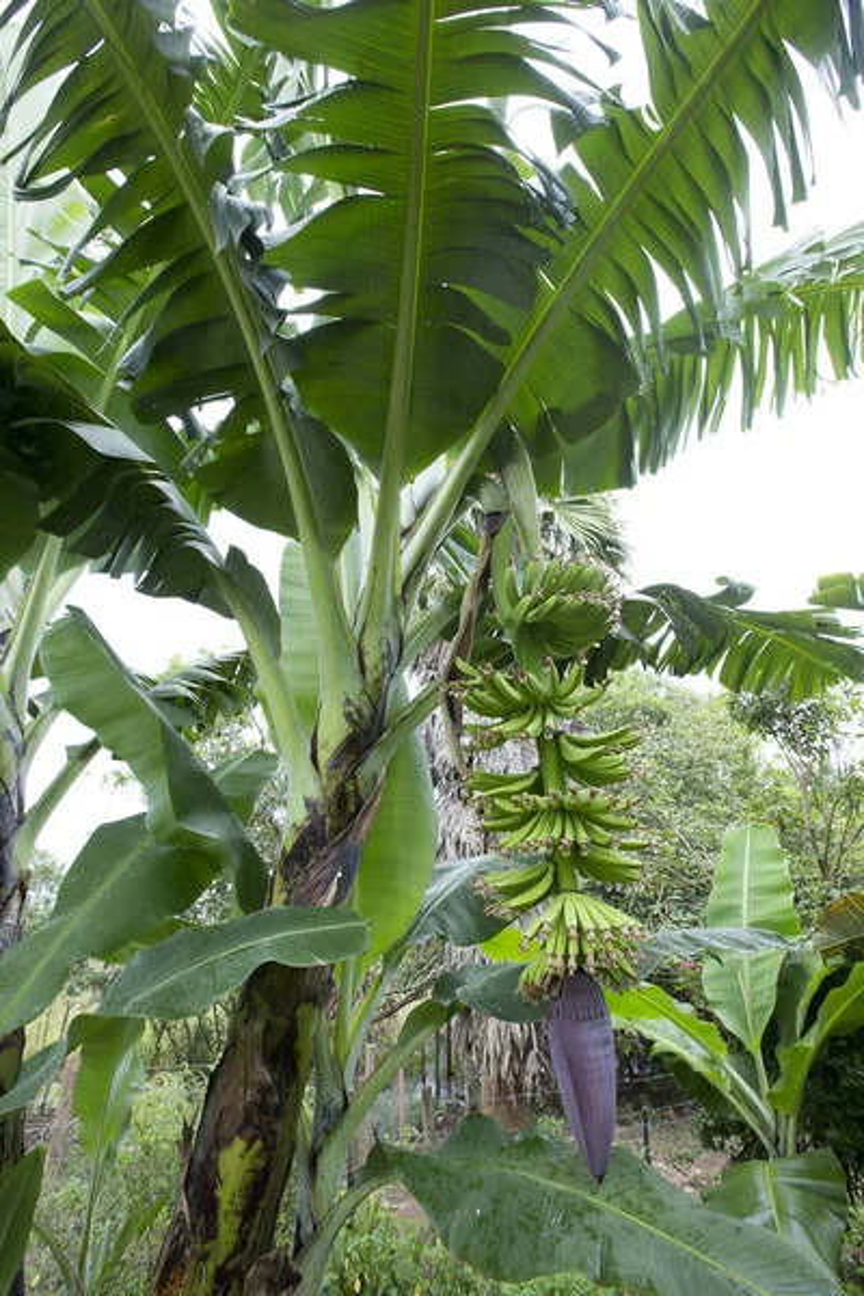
[request] What is the true length of the banana bunch located at (562, 776), not its size in pixels, in feet? No need to be exact. Leave out the unit.
[reply] 2
[request] The large green leaf located at (592, 1221) or the banana bunch located at (562, 776): which one is nearer the camera?
[reply] banana bunch
[request] I want to know how far the dark tree trunk located at (260, 1091) is from the camera. (Unit: feet) No need to be exact. Leave out the unit.
[reply] 5
